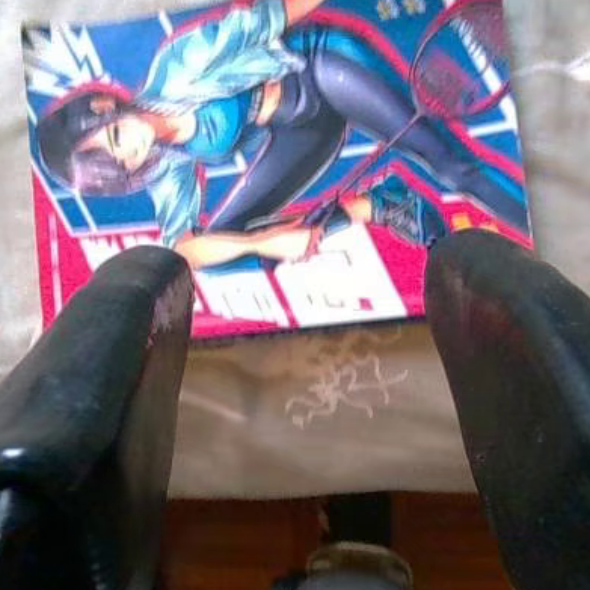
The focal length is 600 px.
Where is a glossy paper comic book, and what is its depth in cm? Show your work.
Pixel: (293, 138)
Opposite edges: (33, 183), (517, 135)
Size in pixels = √((517 − 33)² + (183 − 135)²) = 486 px
True size ≈ 21.0 cm
Distance from the camera = focal length × true size / size in pixels = 600 × 21.0 / 486 = 25.9 cm
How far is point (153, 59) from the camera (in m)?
0.270
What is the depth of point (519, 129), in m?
0.253
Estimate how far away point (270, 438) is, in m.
0.273
